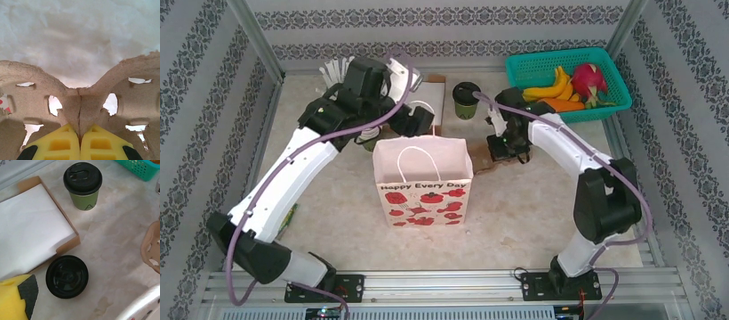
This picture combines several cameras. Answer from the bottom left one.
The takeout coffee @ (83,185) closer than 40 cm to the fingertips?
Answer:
Yep.
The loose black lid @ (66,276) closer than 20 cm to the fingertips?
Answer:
Nope.
